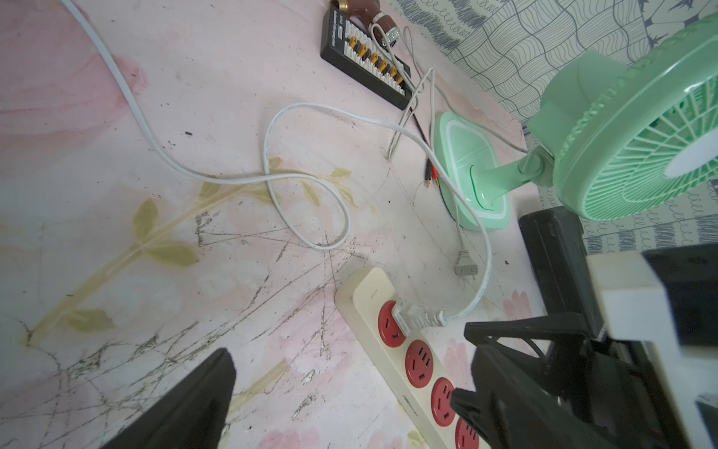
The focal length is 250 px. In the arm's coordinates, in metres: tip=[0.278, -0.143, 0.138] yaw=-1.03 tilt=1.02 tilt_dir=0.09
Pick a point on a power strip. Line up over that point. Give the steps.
Power strip: at (365, 296)
Spot straight below the gripper: (260, 348)
Offset right in the picture ≈ 0.074 m
Offset up in the picture ≈ 0.036 m
Picture right, in the arm's axes = (cos(yaw), sin(yaw)) = (cos(-1.03), sin(-1.03)) = (0.515, -0.857)
Picture up, in the arm's axes = (-sin(yaw), cos(yaw)) = (0.857, 0.515)
Move = offset right × picture right + offset up × picture up = 0.074 × (0.515, -0.857) + 0.036 × (0.857, 0.515) = (0.069, -0.045) m
Goal = tip + move = (0.278, -0.143) + (0.069, -0.045) = (0.347, -0.188) m
Distance to move = √(0.069² + (-0.045)²) = 0.082 m
Lined up to begin with (within 0.02 m)? 0.082 ≥ 0.02, so no
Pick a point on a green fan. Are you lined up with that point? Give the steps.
Green fan: at (624, 124)
Spot straight below the gripper: (260, 348)
Offset right in the picture ≈ 0.235 m
Offset up in the picture ≈ 0.167 m
Picture right, in the arm's axes = (cos(yaw), sin(yaw)) = (cos(-1.03), sin(-1.03)) = (0.515, -0.857)
Picture up, in the arm's axes = (-sin(yaw), cos(yaw)) = (0.857, 0.515)
Move = offset right × picture right + offset up × picture up = 0.235 × (0.515, -0.857) + 0.167 × (0.857, 0.515) = (0.264, -0.115) m
Goal = tip + move = (0.278, -0.143) + (0.264, -0.115) = (0.542, -0.258) m
Distance to move = √(0.264² + (-0.115)²) = 0.288 m
Lined up (within 0.02 m)? 0.288 ≥ 0.02, so no
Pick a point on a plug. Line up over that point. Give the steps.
Plug: at (465, 268)
Spot straight below the gripper: (260, 348)
Offset right in the picture ≈ 0.268 m
Offset up in the picture ≈ 0.087 m
Picture right, in the arm's axes = (cos(yaw), sin(yaw)) = (cos(-1.03), sin(-1.03)) = (0.515, -0.857)
Picture up, in the arm's axes = (-sin(yaw), cos(yaw)) = (0.857, 0.515)
Move = offset right × picture right + offset up × picture up = 0.268 × (0.515, -0.857) + 0.087 × (0.857, 0.515) = (0.213, -0.185) m
Goal = tip + move = (0.278, -0.143) + (0.213, -0.185) = (0.491, -0.328) m
Distance to move = √(0.213² + (-0.185)²) = 0.282 m
Lined up to begin with (within 0.02 m)? 0.282 ≥ 0.02, so no
